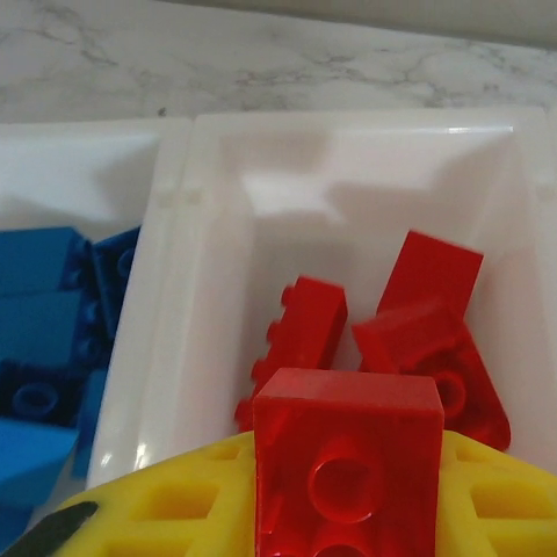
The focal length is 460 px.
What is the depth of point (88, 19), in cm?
30.5
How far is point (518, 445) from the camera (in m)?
0.15
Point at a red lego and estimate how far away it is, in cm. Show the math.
Location: (348, 458)
Edge pixels: (257, 462), (439, 462)
Apparent span = 439 - 257 = 182 px
True span ≈ 2.9 cm
Distance from the camera = focal length × true span / apparent span = 460 × 2.9 / 182 = 7.3 cm
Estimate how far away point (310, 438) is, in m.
0.07
